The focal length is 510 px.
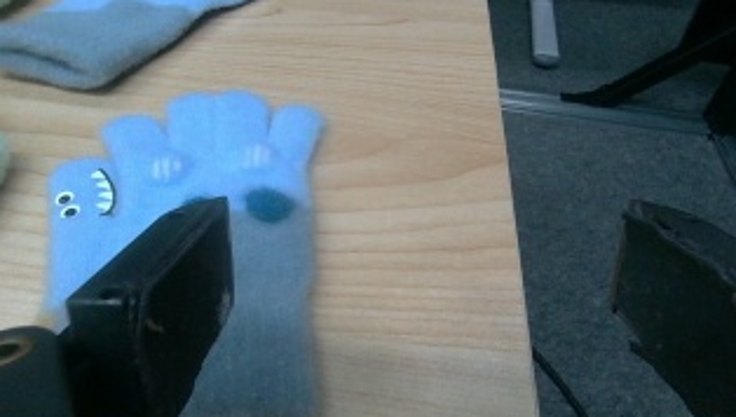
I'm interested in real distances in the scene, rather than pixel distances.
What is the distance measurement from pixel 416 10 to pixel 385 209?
14.7 cm

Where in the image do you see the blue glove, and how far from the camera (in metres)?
(273, 282), 0.128 metres

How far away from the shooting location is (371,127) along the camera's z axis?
0.20 meters

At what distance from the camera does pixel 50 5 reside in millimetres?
259

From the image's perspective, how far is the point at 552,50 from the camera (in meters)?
1.38

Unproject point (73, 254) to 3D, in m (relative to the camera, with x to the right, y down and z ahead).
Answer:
(-0.080, 0.012, 0.138)

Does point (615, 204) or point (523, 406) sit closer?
point (523, 406)

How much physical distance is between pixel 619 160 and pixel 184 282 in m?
1.22

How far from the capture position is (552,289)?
2.899 feet

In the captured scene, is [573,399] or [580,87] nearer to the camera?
[573,399]

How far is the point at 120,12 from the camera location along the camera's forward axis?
0.735 ft

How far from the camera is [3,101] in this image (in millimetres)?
200

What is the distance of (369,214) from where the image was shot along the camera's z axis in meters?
0.17

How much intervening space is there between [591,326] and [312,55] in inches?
30.27

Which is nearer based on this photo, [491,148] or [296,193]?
[296,193]

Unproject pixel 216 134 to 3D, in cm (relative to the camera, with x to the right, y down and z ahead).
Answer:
(-5.2, -2.5, 17.5)

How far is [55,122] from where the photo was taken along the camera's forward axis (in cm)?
19.2

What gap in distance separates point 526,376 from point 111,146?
0.15 meters
